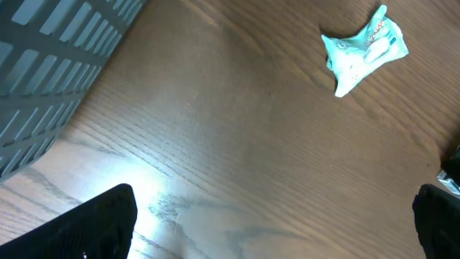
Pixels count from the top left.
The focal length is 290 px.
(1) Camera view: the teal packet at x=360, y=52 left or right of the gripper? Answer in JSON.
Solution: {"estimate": "right"}
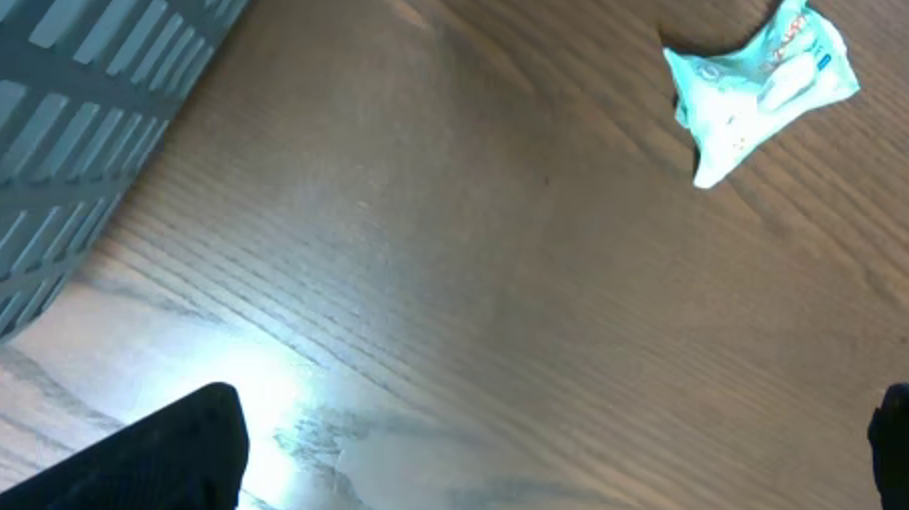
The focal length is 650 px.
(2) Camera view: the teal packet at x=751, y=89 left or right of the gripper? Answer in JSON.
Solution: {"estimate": "right"}
